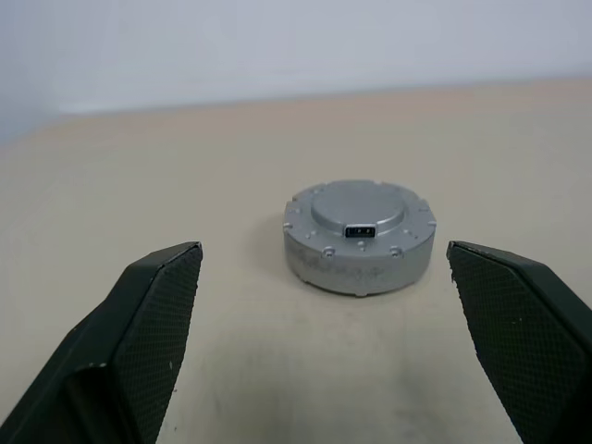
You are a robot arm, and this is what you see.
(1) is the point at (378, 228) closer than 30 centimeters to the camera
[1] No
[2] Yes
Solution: [2] Yes
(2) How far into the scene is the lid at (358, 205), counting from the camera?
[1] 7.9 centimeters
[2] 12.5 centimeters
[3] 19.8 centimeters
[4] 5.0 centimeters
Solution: [3] 19.8 centimeters
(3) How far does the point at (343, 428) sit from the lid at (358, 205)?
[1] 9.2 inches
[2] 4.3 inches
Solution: [2] 4.3 inches
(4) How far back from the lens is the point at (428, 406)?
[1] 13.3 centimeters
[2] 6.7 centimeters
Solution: [1] 13.3 centimeters
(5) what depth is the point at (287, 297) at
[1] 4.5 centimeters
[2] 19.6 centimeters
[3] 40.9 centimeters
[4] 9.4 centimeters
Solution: [2] 19.6 centimeters
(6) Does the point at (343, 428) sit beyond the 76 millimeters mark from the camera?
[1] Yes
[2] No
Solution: [1] Yes
